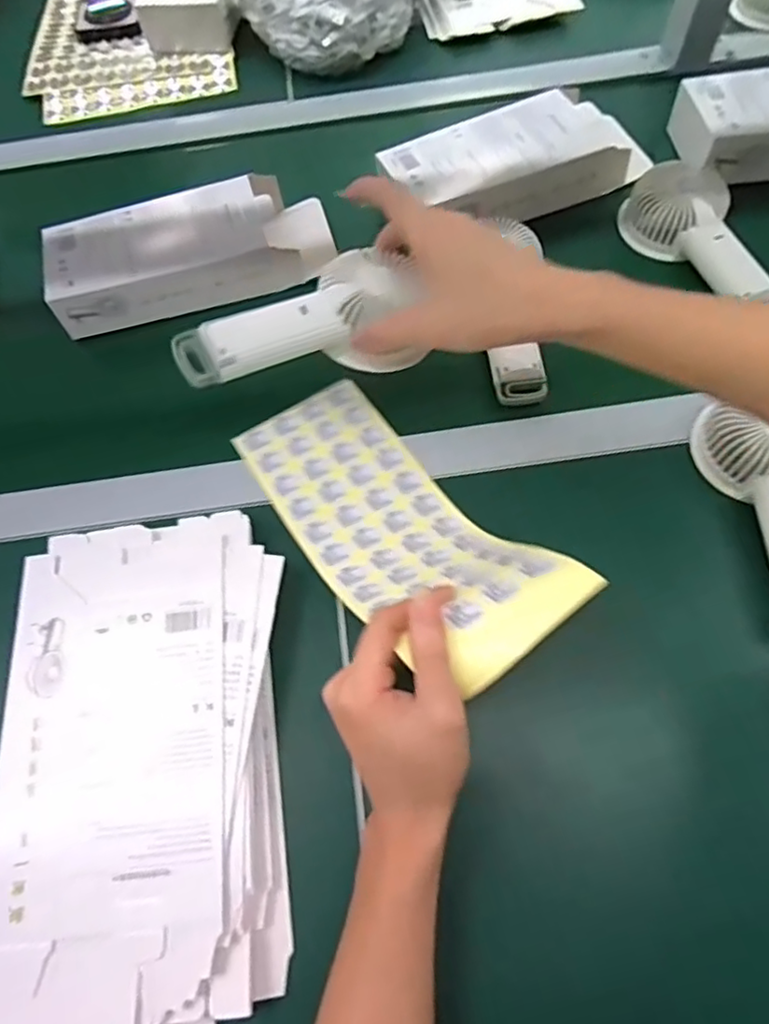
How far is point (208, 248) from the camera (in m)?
0.537
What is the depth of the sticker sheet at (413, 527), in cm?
43.6
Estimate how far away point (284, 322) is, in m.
0.391
